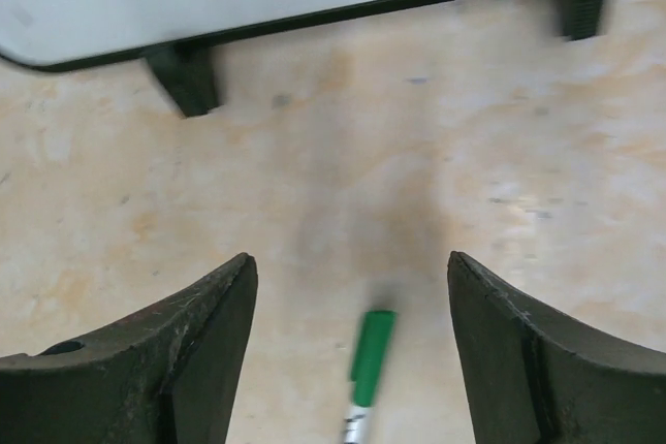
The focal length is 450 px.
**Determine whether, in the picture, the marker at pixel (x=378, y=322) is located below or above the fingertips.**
Below.

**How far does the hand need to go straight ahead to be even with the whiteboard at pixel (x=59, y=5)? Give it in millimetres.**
73

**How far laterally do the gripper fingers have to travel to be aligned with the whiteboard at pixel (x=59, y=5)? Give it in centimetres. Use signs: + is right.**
-10.4

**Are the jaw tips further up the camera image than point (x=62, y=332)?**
Yep.

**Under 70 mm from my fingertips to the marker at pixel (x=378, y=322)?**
Yep.

